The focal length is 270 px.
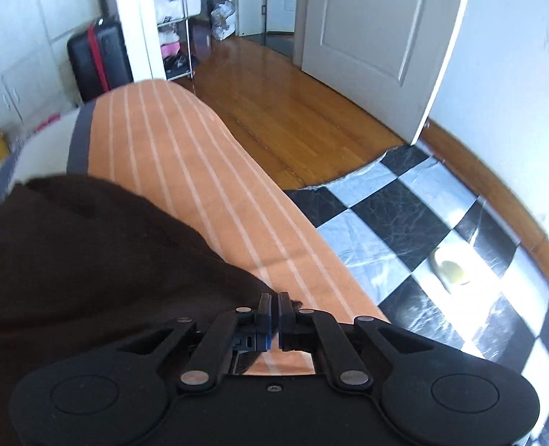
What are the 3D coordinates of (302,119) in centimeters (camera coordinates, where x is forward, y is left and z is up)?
(118.1, -12.6, 47.8)

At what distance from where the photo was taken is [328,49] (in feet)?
3.90

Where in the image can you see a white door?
[371, 34]

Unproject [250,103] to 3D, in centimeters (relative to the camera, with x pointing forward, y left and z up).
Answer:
(125.1, 11.6, 59.5)

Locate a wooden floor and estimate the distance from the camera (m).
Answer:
[285, 111], 1.215 m

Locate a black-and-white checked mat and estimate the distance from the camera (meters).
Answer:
[404,219], 0.886 meters

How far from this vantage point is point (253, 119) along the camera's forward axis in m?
1.17

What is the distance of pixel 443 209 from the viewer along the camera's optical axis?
932 millimetres

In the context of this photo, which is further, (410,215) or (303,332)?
(410,215)

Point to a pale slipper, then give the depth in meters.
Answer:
[451, 270], 0.786 meters

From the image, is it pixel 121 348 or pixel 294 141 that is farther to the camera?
pixel 294 141

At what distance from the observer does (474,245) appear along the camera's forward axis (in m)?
0.85

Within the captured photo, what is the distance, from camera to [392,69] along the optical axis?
971 millimetres

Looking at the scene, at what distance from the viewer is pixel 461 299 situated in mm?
727

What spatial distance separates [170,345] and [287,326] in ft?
0.14

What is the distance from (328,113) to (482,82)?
0.78 metres

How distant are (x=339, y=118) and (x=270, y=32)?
1466mm

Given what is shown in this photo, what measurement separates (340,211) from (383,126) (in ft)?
2.06

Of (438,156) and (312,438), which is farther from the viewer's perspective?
(438,156)

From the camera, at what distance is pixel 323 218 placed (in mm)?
860

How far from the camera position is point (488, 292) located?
2.420ft

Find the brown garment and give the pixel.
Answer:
(96, 259)

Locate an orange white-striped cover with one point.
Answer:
(190, 176)
